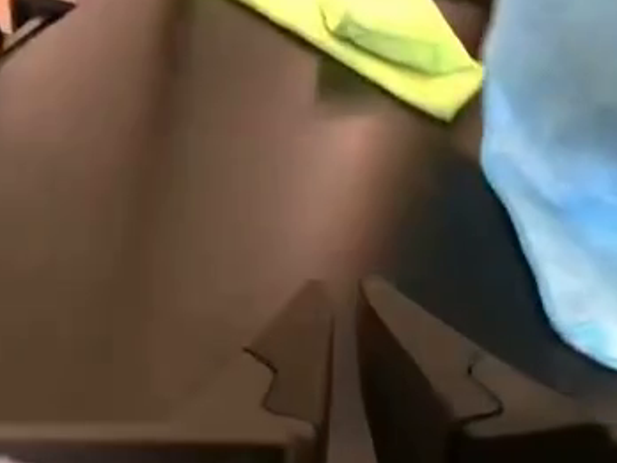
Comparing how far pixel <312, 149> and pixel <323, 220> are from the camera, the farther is pixel <312, 149>.
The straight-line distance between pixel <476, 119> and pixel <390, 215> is 138 millimeters.
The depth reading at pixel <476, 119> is 386 millimeters.
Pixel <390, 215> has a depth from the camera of 288 millimeters.
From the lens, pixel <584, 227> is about 282 millimeters away.
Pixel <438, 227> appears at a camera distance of 290 millimeters.
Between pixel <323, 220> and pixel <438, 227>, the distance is 61 millimeters.
